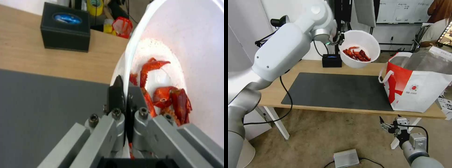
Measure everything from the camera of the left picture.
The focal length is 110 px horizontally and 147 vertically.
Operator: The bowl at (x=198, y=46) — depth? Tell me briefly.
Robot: Around 8.0 inches.
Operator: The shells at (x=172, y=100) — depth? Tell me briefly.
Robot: Around 7.9 inches.
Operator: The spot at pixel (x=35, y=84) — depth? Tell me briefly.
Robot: Around 18.1 inches.
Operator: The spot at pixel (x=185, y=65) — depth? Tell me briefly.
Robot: Around 8.9 inches.
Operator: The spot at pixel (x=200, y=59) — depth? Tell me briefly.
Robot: Around 8.3 inches.
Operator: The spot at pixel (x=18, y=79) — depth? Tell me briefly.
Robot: Around 17.7 inches.
